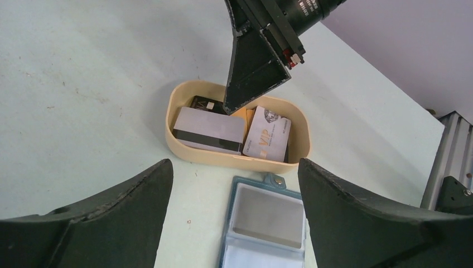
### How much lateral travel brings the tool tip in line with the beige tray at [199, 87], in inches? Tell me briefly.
Roughly 1.9 inches left.

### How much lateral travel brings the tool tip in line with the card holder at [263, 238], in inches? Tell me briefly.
Roughly 1.2 inches right.

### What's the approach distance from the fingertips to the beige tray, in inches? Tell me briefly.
Around 6.7 inches forward.

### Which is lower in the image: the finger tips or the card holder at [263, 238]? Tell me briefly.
In the image, the card holder at [263, 238] appears lower than the finger tips.

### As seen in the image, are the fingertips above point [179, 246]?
Yes.

